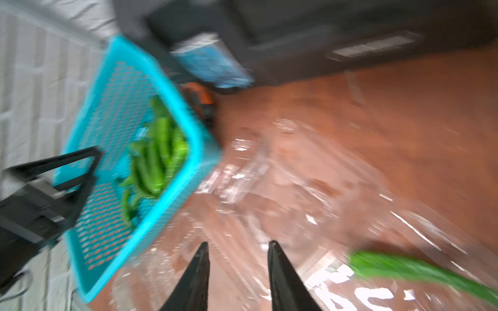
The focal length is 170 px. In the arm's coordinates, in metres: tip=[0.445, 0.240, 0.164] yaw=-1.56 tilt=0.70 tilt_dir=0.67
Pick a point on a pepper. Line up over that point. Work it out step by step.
Pepper: pixel (369, 263)
Spot straight below the gripper: (298, 203)
Error right in the image ≈ 0.073 m
Error up in the image ≈ -0.050 m
Image right, in the arm's axes = (cos(yaw), sin(yaw)) = (cos(-1.56), sin(-1.56)) = (0.011, -1.000)
Image up, in the arm's axes = (-sin(yaw), cos(yaw)) = (1.000, 0.011)
Move = error right * image right + error up * image up = 0.073 * (0.011, -1.000) + (-0.050) * (1.000, 0.011) = (-0.049, -0.074) m
New position = tip + move = (0.445, 0.240) + (-0.049, -0.074) = (0.396, 0.166) m
Length of the move = sqrt((-0.049)^2 + (-0.074)^2) = 0.089 m
Lined up already (within 0.02 m)? 0.089 >= 0.02, so no
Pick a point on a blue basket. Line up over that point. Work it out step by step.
Blue basket: pixel (102, 243)
Spot straight below the gripper: (298, 203)
Error right in the image ≈ -0.363 m
Error up in the image ≈ -0.096 m
Image right, in the arm's axes = (cos(yaw), sin(yaw)) = (cos(-1.56), sin(-1.56)) = (0.011, -1.000)
Image up, in the arm's axes = (-sin(yaw), cos(yaw)) = (1.000, 0.011)
Move = error right * image right + error up * image up = -0.363 * (0.011, -1.000) + (-0.096) * (1.000, 0.011) = (-0.100, 0.362) m
New position = tip + move = (0.445, 0.240) + (-0.100, 0.362) = (0.345, 0.602) m
Length of the move = sqrt((-0.100)^2 + 0.362^2) = 0.376 m
Lined up already (within 0.02 m)? 0.376 >= 0.02, so no
